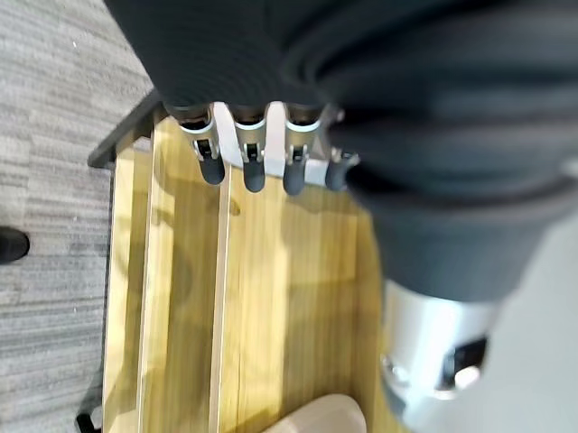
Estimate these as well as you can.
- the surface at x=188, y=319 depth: 339 millimeters
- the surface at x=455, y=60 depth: 42 millimeters
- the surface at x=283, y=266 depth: 244 millimeters
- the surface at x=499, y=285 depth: 74 millimeters
